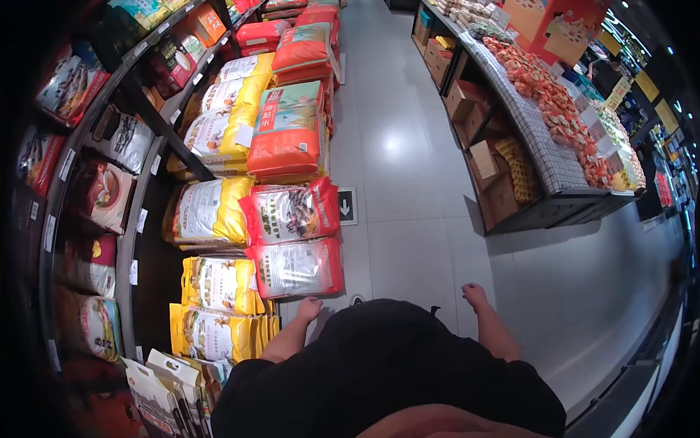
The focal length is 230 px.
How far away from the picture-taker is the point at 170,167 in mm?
1096

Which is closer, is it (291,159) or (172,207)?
(291,159)

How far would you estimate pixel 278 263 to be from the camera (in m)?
1.119

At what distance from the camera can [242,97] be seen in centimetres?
124.9

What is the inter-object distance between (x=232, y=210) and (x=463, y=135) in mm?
2058

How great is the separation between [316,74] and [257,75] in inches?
17.57

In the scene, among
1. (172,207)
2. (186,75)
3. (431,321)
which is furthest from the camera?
(172,207)

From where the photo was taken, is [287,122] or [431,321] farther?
[287,122]

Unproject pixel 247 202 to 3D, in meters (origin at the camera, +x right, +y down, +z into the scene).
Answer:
(-0.552, -0.091, 1.148)

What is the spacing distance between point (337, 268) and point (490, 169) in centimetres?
130.2

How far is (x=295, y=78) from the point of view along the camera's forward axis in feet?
4.356

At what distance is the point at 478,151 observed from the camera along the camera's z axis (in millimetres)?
1515

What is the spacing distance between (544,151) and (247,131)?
169.3 centimetres

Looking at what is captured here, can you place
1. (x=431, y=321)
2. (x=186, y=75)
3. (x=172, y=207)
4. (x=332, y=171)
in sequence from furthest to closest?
(x=332, y=171) > (x=172, y=207) > (x=186, y=75) > (x=431, y=321)

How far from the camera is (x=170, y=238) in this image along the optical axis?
113.5 cm

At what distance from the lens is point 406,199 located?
1818 millimetres

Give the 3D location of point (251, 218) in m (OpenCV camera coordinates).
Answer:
(-0.531, -0.003, 1.151)

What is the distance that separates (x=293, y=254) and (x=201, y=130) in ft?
3.224

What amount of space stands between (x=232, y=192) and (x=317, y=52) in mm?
1009

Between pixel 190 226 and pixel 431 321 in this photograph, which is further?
pixel 190 226

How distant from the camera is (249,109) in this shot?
1215 mm

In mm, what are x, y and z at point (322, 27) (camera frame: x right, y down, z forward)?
(-234, -1418, 1254)

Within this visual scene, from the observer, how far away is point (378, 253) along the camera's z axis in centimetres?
166.9
